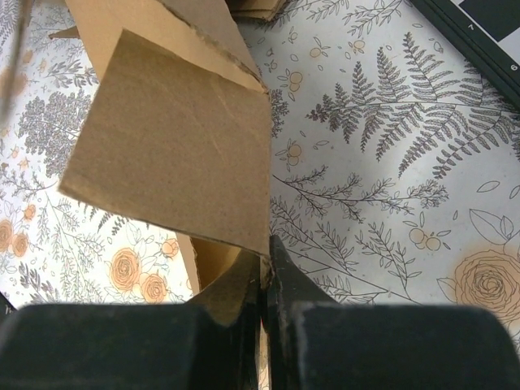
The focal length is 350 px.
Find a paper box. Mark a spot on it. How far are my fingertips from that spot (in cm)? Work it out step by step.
Where the fingertips would meet: pixel (264, 242), depth ≈ 14.9 cm
Paper box: pixel (168, 166), depth ≈ 8.1 cm
Ahead = object depth - fingertip depth = 8.1 - 14.9 = -6.8 cm
Right of the fingertips ≈ -2.2 cm
Down from the fingertips ≈ -2.6 cm
Total distance = sqrt(ahead^2 + right^2 + down^2) = sqrt((-6.8)^2 + (-2.2)^2 + (-2.6)^2) = 7.6 cm
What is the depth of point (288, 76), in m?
0.28
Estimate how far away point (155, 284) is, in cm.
30.6
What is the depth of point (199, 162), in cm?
8.7
